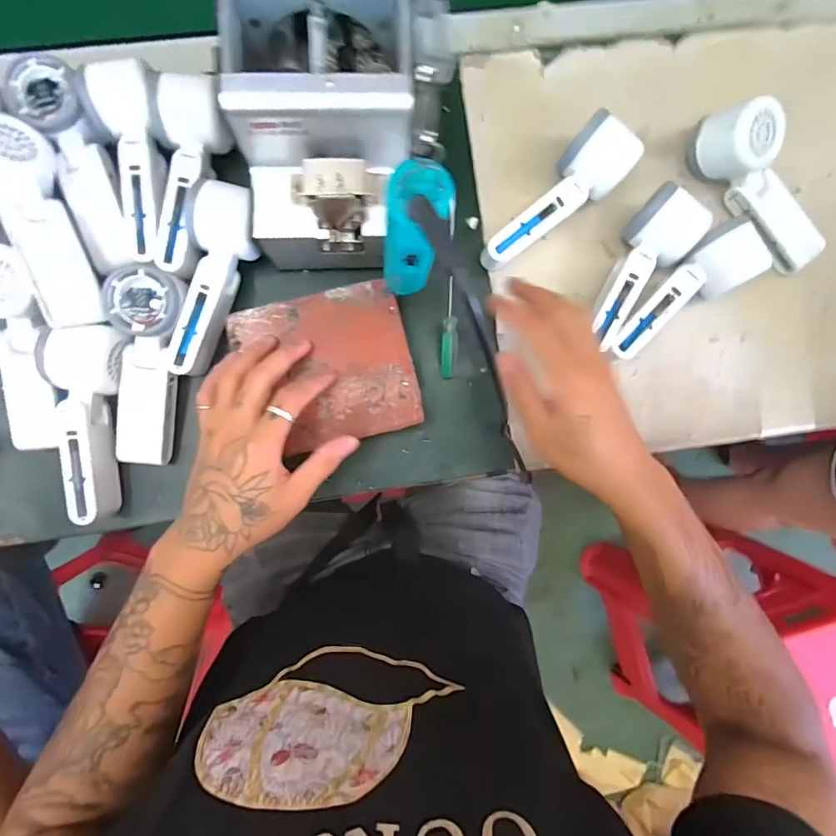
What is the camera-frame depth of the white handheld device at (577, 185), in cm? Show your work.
Edge pixels: (620, 120), (488, 271)
Actual size across the view: about 18.4 cm
Apparent size = sqrt((620 - 488)^2 + (271 - 120)^2) = 201 px
Focal length: about 460 px
Distance from the camera = focal length * actual size / apparent size = 460 * 18.4 / 201 = 42.1 cm
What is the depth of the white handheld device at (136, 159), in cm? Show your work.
Edge pixels: (112, 61), (151, 260)
Actual size across the view: about 17.0 cm
Apparent size = sqrt((151 - 112)^2 + (260 - 61)^2) = 203 px
Distance from the camera = focal length * actual size / apparent size = 460 * 17.0 / 203 = 38.5 cm
